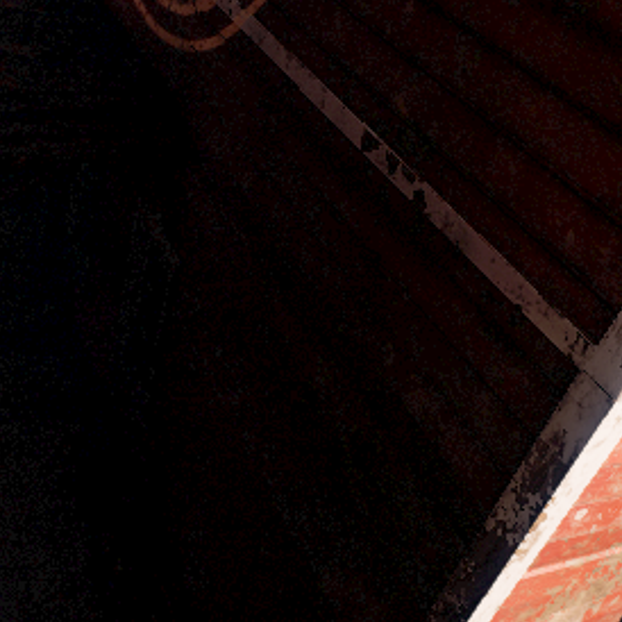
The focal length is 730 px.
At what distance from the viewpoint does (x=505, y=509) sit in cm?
262

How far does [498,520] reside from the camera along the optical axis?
265 cm

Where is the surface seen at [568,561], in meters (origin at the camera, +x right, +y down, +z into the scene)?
(1.15, 1.12, 2.96)

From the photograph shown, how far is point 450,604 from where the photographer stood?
9.44 feet

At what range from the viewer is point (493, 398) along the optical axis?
2.75 meters

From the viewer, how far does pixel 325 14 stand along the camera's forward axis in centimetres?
392

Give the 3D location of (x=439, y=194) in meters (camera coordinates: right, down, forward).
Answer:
(0.55, -0.45, 3.08)

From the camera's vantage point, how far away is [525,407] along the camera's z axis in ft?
8.49

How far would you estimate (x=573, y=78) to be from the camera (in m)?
2.50

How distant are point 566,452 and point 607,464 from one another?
253mm

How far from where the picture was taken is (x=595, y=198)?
237 centimetres

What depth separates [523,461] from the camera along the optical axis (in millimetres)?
2549

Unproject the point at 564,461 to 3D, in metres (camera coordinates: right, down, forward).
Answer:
(0.89, 0.53, 2.38)
